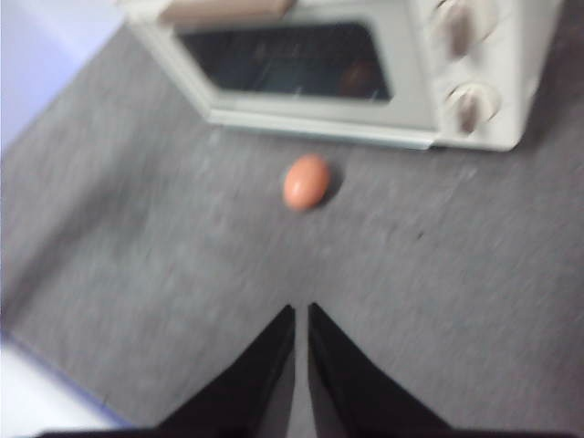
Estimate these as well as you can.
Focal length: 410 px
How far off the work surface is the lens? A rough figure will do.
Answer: 32 centimeters.
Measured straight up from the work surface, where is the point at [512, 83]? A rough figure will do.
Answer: 10 centimeters.
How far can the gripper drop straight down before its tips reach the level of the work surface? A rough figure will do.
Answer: 21 centimeters.
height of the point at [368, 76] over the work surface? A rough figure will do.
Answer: 10 centimeters.
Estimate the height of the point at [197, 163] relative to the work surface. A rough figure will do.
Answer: 0 centimeters.
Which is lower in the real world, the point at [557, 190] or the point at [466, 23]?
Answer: The point at [557, 190].
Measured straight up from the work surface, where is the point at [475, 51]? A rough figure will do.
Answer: 13 centimeters.
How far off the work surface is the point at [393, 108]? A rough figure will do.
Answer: 6 centimeters.
